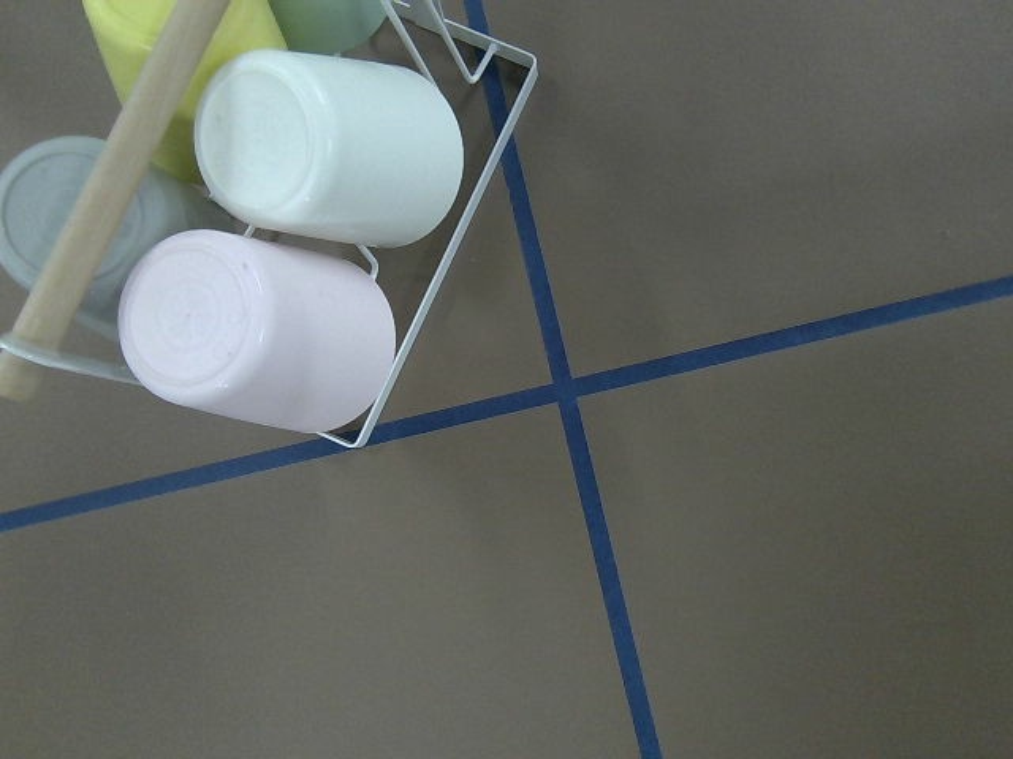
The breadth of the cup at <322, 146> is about 6.2 cm.
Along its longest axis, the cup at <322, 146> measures 10.3 cm.
